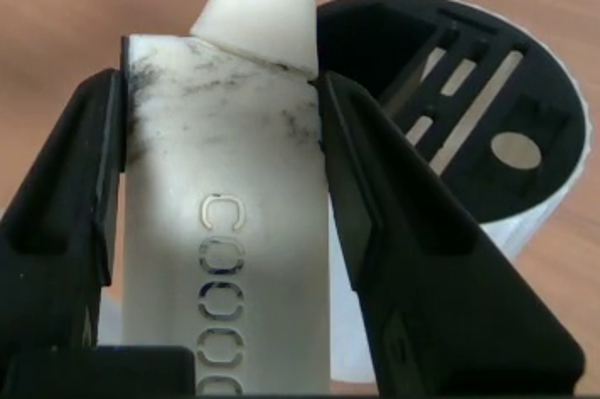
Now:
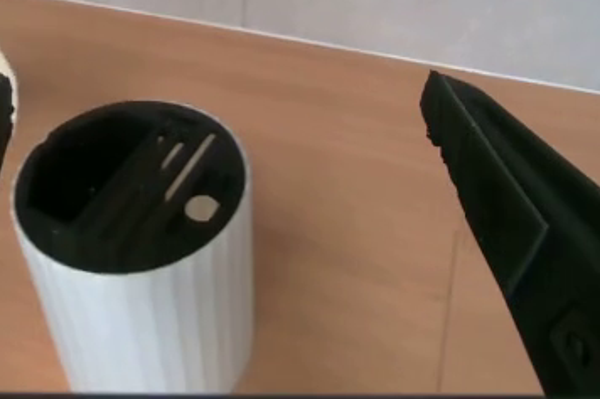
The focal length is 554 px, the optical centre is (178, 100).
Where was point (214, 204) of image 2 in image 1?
[535, 148]
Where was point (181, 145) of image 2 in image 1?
[471, 64]
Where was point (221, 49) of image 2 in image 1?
out of view
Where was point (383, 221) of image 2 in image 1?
out of view
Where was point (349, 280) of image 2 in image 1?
[585, 248]
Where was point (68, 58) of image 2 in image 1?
out of view
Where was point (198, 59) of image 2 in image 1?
out of view
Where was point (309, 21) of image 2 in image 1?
out of view
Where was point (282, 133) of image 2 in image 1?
hidden
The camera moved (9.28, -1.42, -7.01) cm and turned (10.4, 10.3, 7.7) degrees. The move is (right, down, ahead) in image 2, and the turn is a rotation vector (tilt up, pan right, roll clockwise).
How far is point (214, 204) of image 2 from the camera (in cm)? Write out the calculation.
Match in image 1: (535, 148)
Lens distortion: small
Corrected for the turn = (535, 148) rotated by (-10.4, -10.3, -7.7) degrees = (423, 203)
Shift in x = 423 - 214 = 209 px
Pixels from centre = 423 - 178 = 245 px
Depth = (focal length * move right - pixels from centre * move ahead) / shift = (554 * 9.28 - 245 * (-7.01)) / 209 = (5141.12 - (-1717.45)) / 209 = 6858.57 / 209 = 32.8 cm
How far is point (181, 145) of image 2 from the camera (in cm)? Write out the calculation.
Match in image 1: (471, 64)
Lens distortion: small
Corrected for the turn = (471, 64) rotated by (-10.4, -10.3, -7.7) degrees = (353, 134)
Shift in x = 353 - 181 = 172 px
Pixels from centre = 353 - 178 = 175 px
Depth = (focal length * move right - pixels from centre * move ahead) / shift = (554 * 9.28 - 175 * (-7.01)) / 172 = (5141.12 - (-1226.75)) / 172 = 6367.87 / 172 = 37.0 cm
